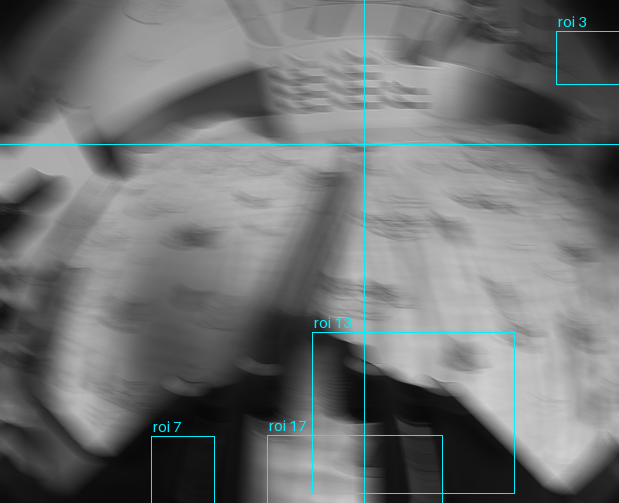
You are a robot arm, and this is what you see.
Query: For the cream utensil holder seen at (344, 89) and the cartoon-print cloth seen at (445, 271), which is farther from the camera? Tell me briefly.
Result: The cream utensil holder, I'd say.
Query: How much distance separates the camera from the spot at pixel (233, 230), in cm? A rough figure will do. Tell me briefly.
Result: Maybe 19 centimeters.
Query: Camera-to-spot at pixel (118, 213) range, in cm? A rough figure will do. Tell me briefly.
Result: Estimated at 27 centimeters.
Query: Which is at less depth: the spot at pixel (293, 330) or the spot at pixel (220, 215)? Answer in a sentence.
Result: It's the spot at pixel (293, 330).
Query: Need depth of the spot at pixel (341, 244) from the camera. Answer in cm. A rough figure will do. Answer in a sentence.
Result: I'd say 17 centimeters.
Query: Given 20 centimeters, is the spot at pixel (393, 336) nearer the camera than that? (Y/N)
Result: Y
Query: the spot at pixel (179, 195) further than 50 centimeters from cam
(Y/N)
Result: N
